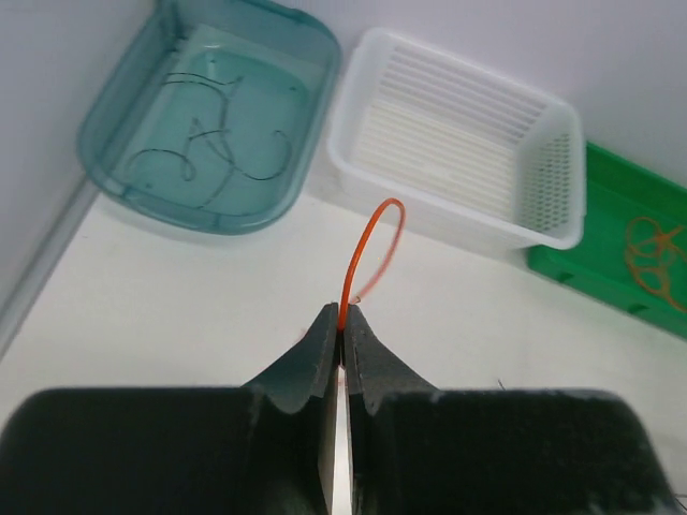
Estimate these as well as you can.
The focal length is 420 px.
Horizontal centring check: should the white basket at column 480, row 152 move left or right, with the camera held still?
A) left
B) right
A
Robot gripper fingers open to 26 inches: is the white basket at column 480, row 152 narrow enough to fit between them?
A) Yes
B) No
A
Left or right: which way does the teal tray at column 201, row 129 travel to reach the white basket at column 480, row 152 in this shot?
A) right
B) left
A
In the camera view, which way is the white basket at column 480, row 152 from the green tray at column 624, row 192: left or right?
A) left
B) right
A
